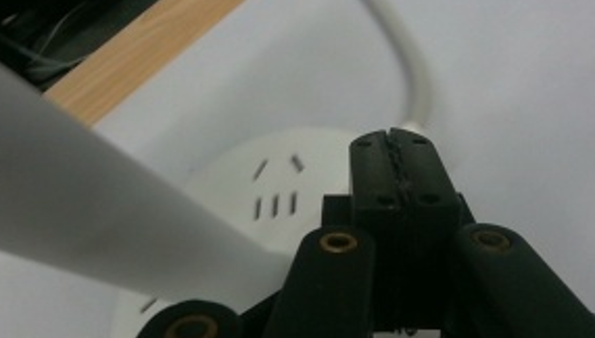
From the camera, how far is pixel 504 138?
0.16 metres

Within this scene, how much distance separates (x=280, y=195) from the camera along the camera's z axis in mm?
151

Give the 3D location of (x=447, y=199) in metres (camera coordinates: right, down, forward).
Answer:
(0.025, 0.005, 0.074)

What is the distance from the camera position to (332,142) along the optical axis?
15.2cm

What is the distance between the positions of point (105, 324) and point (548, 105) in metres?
0.20

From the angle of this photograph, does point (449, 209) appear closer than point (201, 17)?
Yes

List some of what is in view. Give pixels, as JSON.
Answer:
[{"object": "cord", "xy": [393, 40]}]

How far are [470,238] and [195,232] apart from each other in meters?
0.06

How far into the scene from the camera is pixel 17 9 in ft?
5.19

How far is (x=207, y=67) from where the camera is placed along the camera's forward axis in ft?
0.81

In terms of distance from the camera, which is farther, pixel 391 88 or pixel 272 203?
pixel 391 88

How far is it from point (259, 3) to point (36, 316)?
189 millimetres

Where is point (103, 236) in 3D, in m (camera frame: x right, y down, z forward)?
(-0.032, 0.011, 0.080)

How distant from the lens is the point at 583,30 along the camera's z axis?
0.530 ft

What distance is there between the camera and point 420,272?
74 millimetres

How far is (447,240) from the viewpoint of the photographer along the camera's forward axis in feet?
0.24

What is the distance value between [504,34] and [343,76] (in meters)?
0.07

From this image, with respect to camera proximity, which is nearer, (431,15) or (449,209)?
(449,209)
